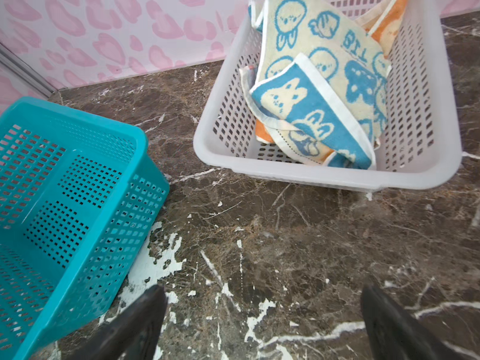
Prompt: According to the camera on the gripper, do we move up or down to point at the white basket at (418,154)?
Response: up

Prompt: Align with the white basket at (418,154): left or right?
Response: right

